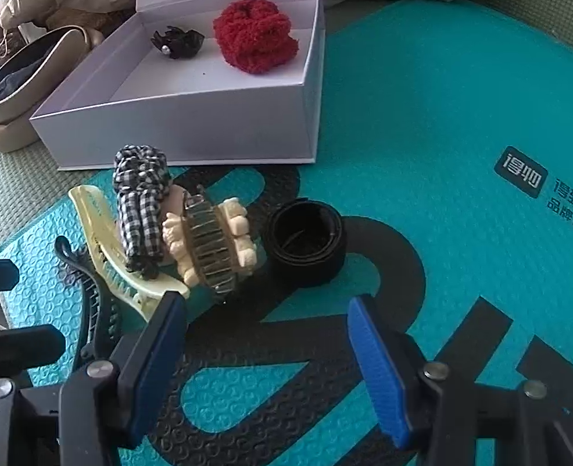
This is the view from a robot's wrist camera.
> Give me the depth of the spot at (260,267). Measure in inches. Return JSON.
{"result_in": 7.9}
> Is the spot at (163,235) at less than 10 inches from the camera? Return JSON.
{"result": true}
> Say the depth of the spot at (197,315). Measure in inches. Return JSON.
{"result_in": 7.3}
